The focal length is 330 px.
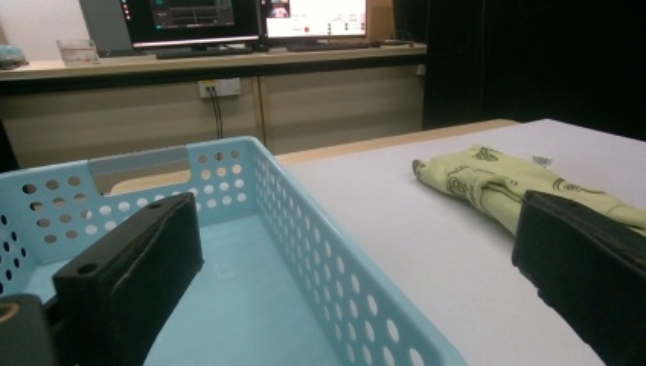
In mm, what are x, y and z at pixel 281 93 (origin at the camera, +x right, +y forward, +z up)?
(-197, 1543, 416)

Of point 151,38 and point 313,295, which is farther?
point 151,38

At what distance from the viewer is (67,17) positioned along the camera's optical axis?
195.8cm

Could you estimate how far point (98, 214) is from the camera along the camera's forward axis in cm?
29.2

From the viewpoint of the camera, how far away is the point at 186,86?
4.344 feet

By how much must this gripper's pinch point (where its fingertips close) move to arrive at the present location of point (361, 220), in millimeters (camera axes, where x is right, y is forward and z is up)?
(30, 225, -31)

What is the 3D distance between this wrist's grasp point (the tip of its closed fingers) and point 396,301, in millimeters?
45

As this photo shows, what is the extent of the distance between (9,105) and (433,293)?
146.0 cm

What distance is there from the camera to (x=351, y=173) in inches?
17.57

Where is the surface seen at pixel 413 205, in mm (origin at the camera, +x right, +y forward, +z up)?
(100, 366, -24)

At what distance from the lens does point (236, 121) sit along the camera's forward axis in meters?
1.48

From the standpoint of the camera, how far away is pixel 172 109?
133.1cm

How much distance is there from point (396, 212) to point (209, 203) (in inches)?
7.61

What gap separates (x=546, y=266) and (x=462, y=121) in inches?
63.05

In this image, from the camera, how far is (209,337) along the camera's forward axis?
21.3 centimetres

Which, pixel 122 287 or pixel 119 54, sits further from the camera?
pixel 119 54

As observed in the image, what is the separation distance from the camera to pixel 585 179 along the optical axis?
0.42 m

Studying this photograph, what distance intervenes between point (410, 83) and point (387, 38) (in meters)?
0.36

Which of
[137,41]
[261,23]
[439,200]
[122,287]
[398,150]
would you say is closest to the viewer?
[122,287]

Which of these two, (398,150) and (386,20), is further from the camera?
(386,20)

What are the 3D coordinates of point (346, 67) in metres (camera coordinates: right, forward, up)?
(0.088, 1.252, 0.436)

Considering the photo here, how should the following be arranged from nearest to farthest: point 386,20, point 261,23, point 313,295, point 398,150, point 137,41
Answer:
point 313,295
point 398,150
point 137,41
point 261,23
point 386,20

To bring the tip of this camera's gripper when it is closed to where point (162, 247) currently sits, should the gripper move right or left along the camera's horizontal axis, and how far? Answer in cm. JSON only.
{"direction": "left", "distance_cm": 4.6}

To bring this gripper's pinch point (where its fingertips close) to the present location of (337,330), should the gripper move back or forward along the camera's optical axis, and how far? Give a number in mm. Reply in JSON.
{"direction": "forward", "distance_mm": 74}

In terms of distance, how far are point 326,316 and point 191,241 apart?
0.441 ft

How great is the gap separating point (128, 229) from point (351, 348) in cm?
13.9

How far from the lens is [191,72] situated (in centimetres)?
100.5
